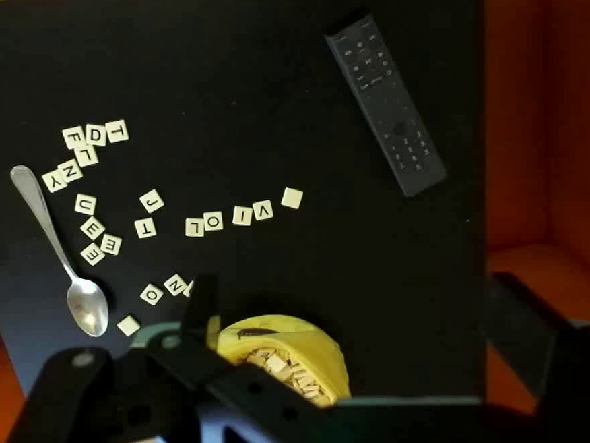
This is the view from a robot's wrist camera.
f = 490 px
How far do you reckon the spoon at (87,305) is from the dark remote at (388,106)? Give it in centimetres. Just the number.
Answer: 36.9
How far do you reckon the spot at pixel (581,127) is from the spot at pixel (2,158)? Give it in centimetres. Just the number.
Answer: 88.5
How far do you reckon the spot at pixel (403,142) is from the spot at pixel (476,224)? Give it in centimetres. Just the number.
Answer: 13.1
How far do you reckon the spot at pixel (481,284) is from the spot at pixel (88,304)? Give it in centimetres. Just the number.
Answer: 43.1
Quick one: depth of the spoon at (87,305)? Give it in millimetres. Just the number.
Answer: 514
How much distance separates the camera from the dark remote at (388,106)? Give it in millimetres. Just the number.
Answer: 473
